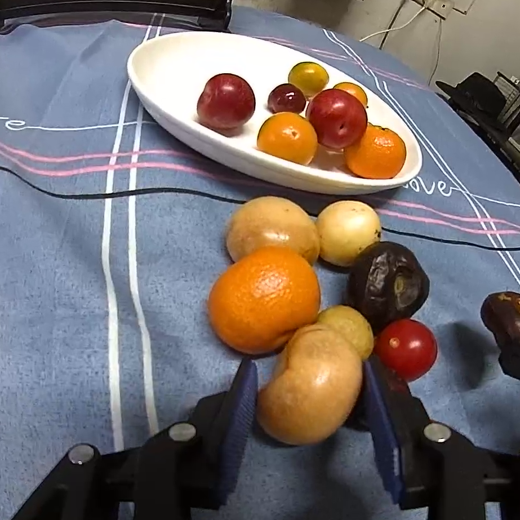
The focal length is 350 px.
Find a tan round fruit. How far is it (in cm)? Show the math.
Pixel: (266, 220)
Edges: (227, 228), (317, 230)
Size in pixels = sqrt((317 - 227)^2 + (230 - 228)^2) = 90 px
Real size: about 4.3 cm
Depth = focal length * real size / size in pixels = 350 * 4.3 / 90 = 16.7 cm
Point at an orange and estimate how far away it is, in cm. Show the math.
Pixel: (266, 296)
Edges: (217, 335), (309, 265)
Size in pixels = sqrt((309 - 217)^2 + (335 - 265)^2) = 116 px
Real size: about 4.3 cm
Depth = focal length * real size / size in pixels = 350 * 4.3 / 116 = 13.0 cm
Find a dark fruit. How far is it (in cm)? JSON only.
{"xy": [225, 106], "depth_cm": 19.7}
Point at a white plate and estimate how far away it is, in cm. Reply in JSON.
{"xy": [168, 70], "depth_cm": 23.6}
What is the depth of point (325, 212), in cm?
18.0
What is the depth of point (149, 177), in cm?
17.1
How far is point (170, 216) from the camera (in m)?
0.166
